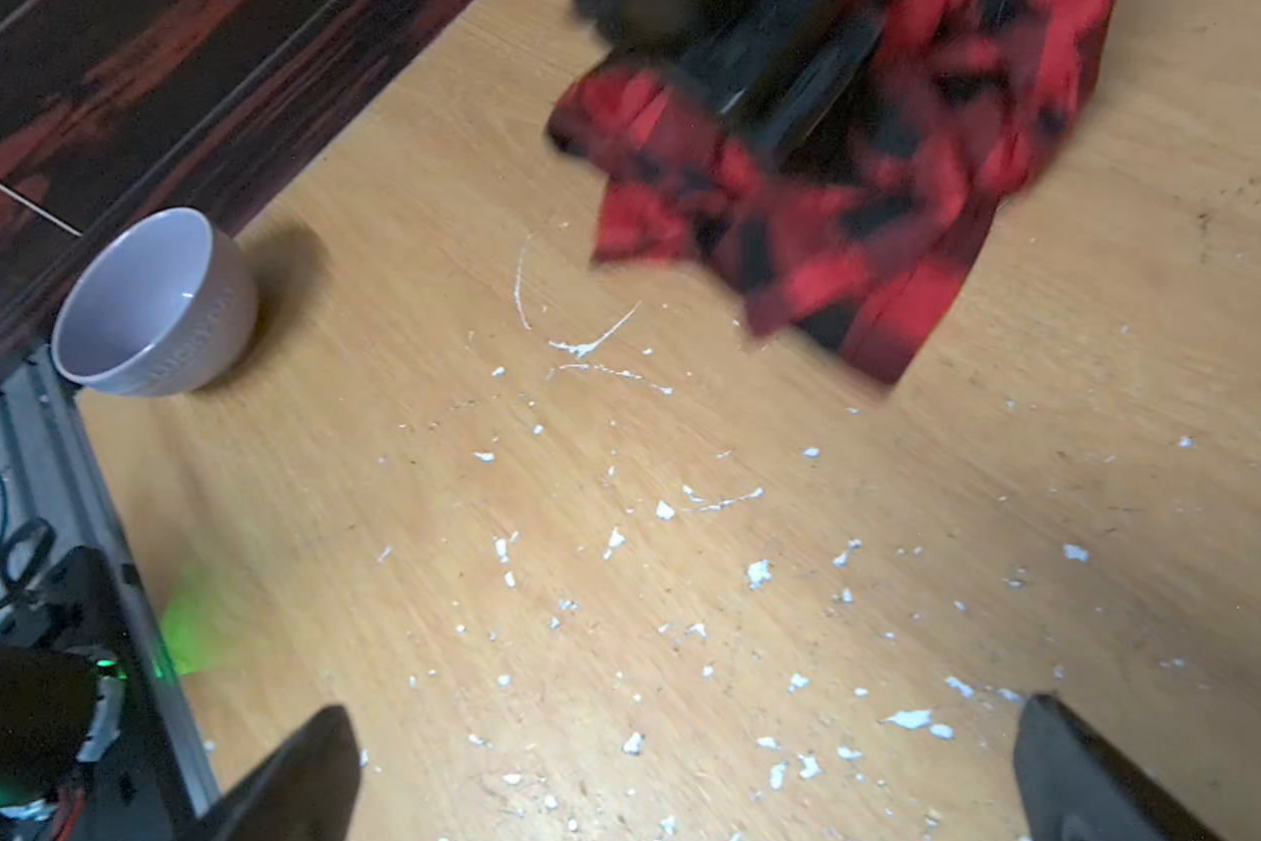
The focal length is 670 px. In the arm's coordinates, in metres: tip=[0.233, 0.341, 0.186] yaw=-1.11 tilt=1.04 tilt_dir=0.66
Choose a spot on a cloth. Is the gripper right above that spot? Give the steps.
Cloth: at (850, 252)
Going straight down, the gripper lands at: (820, 762)
Gap right in the image ≈ 0.039 m
Gap up in the image ≈ 0.187 m
Image right, in the arm's axes = (cos(yaw), sin(yaw)) = (cos(-1.11), sin(-1.11)) = (0.445, -0.896)
Image up, in the arm's axes = (-sin(yaw), cos(yaw)) = (0.896, 0.445)
Move = gap right × image right + gap up × image up = 0.039 × (0.445, -0.896) + 0.187 × (0.896, 0.445) = (0.185, 0.048) m
Goal = tip + move = (0.233, 0.341) + (0.185, 0.048) = (0.418, 0.389) m
Length of the move = √(0.185² + 0.048²) = 0.191 m
Lined up (within 0.02 m)? 0.191 ≥ 0.02, so no
